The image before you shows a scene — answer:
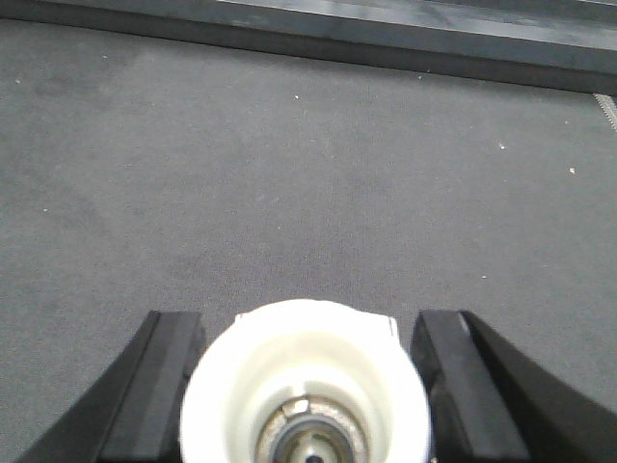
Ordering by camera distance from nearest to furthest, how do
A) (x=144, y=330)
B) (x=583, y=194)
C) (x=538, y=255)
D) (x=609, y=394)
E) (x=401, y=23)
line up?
1. (x=144, y=330)
2. (x=609, y=394)
3. (x=538, y=255)
4. (x=583, y=194)
5. (x=401, y=23)

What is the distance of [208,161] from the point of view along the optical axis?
62.8 cm

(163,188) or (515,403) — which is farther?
(163,188)

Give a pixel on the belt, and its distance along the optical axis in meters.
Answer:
(289, 173), 0.623 meters

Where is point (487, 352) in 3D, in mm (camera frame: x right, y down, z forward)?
(34, 26, 90)

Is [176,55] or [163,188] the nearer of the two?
[163,188]

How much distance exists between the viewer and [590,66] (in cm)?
80.4

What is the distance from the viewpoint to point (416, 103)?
29.98 inches

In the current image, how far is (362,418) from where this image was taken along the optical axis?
9.6 centimetres

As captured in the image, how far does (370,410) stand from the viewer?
96 mm

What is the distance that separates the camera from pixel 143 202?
56.8cm

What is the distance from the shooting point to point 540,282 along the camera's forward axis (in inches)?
20.97

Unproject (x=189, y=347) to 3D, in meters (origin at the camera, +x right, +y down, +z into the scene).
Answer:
(-0.023, 0.026, 0.094)

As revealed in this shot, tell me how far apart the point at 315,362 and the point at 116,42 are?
33.49 inches

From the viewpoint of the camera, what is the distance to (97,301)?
1.526ft

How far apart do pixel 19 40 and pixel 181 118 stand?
13.75 inches

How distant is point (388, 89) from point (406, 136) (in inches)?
4.90

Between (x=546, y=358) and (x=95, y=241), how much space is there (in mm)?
477
